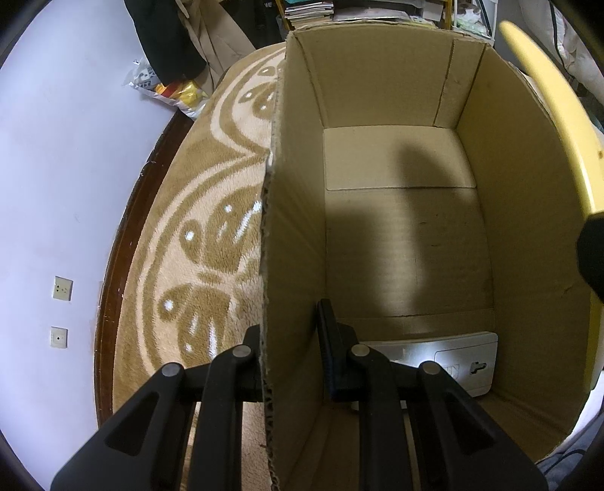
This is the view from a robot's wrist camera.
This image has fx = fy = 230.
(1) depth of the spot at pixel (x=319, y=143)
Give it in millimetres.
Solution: ~165 millimetres.
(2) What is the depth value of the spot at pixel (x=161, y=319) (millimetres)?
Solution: ~207 millimetres.
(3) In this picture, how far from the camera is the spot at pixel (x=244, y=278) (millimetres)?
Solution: ~188 millimetres.
